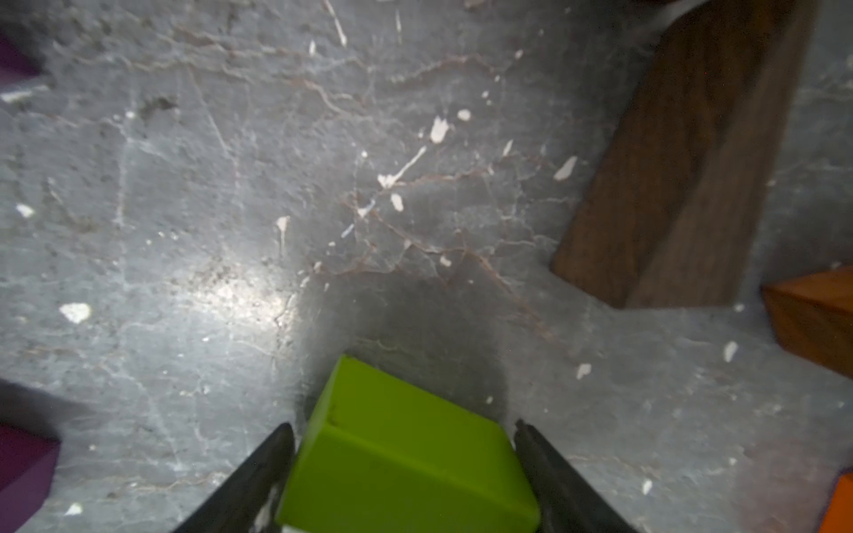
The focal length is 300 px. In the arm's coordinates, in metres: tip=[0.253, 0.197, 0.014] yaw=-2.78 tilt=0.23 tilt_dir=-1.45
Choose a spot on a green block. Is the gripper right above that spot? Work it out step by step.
Green block: at (406, 461)
Going straight down, the gripper lands at: (413, 437)
Offset right in the image ≈ -0.003 m
Offset up in the image ≈ 0.015 m, after correcting for the viewing angle (in raw pixels, the point is below the landing spot)
Image right, in the arm's axes = (cos(yaw), sin(yaw)) = (cos(-2.78), sin(-2.78)) = (-0.935, -0.354)
Image up, in the arm's axes = (-sin(yaw), cos(yaw)) = (0.354, -0.935)
Move = offset right × image right + offset up × image up = -0.003 × (-0.935, -0.354) + 0.015 × (0.354, -0.935) = (0.008, -0.013) m
New position = tip + move = (0.253, 0.197) + (0.008, -0.013) = (0.261, 0.184) m
Distance to move = √(0.008² + (-0.013)²) = 0.015 m
Lined up (within 0.02 m)? 0.015 < 0.02, so yes
